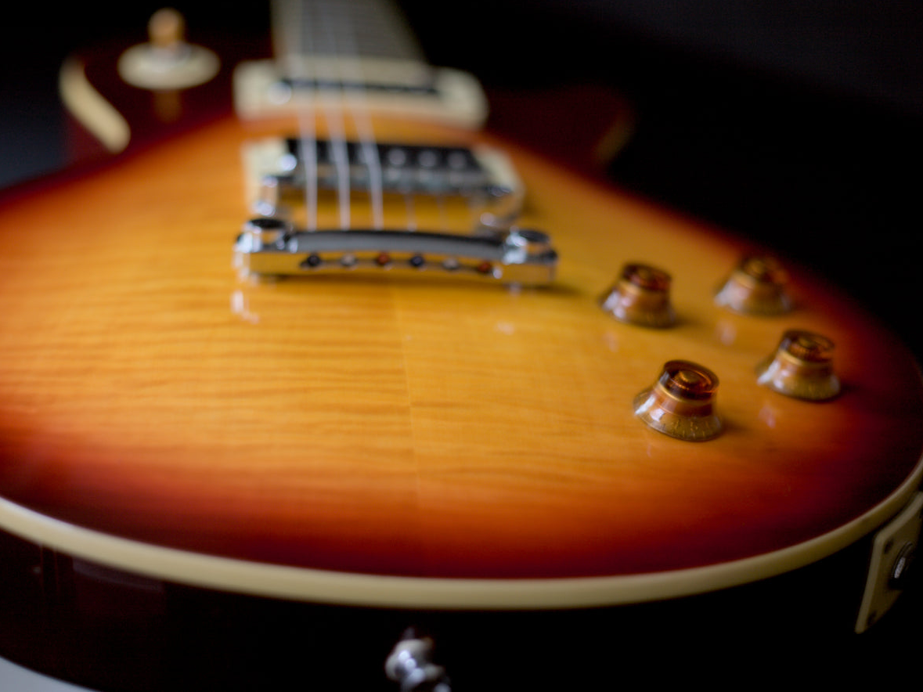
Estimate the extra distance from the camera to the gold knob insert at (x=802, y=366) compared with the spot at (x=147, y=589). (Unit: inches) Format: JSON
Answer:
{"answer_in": 2.9}
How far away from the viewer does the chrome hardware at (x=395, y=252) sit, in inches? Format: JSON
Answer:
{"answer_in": 15.0}
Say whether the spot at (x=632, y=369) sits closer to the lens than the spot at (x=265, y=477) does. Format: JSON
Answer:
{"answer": false}
